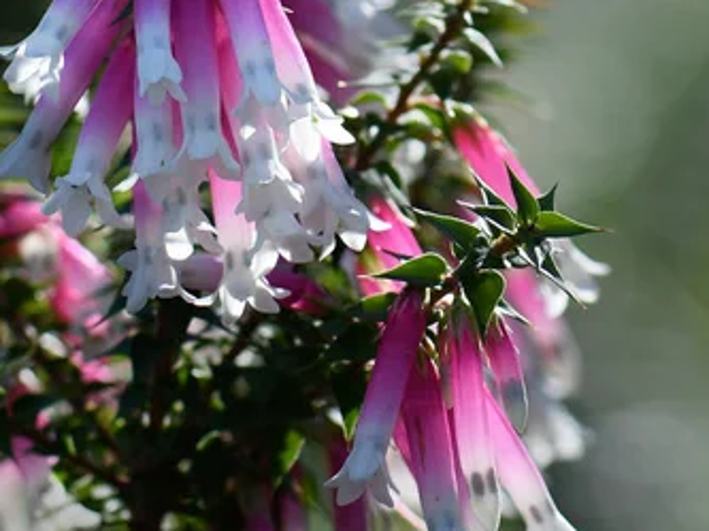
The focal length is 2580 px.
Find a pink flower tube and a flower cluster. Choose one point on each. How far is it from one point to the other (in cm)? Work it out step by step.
Pink flower tube: at (382, 401), depth: about 22.0 cm
Flower cluster: at (207, 84), depth: about 22.5 cm
Difference across the image: about 3.1 cm
Depth difference = 22.5 - 22.0 = 0.5 cm
Straight-line distance = sqrt(difference across the image^2 + depth difference^2) = sqrt(3.1^2 + 0.5^2) = 3.1 cm
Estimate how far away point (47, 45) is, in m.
0.22
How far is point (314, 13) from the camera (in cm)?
26.6
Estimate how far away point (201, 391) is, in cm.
24.1
